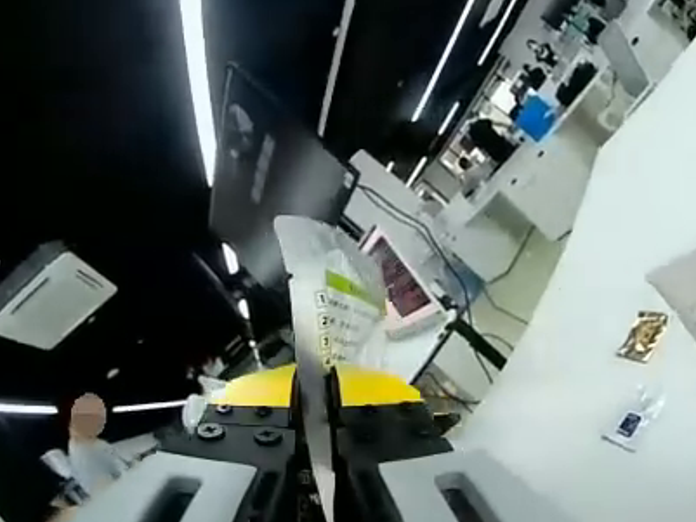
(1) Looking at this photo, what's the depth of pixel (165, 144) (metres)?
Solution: approximately 2.469 m
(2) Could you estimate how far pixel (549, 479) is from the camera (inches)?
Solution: approximately 11.7 in
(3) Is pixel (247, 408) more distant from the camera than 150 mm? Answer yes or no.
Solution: no
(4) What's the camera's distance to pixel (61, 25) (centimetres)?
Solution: approximately 118.6 cm
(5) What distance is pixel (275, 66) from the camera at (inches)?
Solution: approximately 105.9 in
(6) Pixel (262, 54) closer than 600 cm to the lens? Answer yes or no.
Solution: yes
